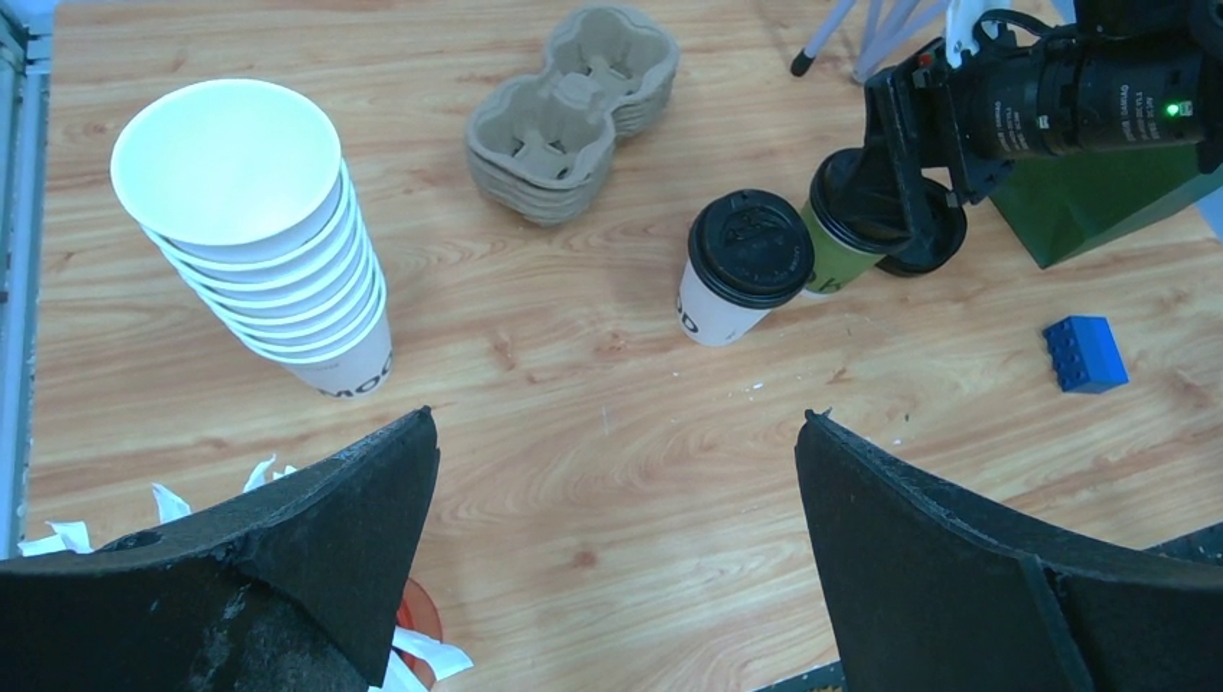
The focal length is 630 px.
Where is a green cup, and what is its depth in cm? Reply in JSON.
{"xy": [851, 251], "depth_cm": 46.3}
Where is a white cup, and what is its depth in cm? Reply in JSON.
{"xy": [227, 150], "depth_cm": 27.7}
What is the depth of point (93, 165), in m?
0.503
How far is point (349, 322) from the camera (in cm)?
35.0
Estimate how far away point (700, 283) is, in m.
0.439
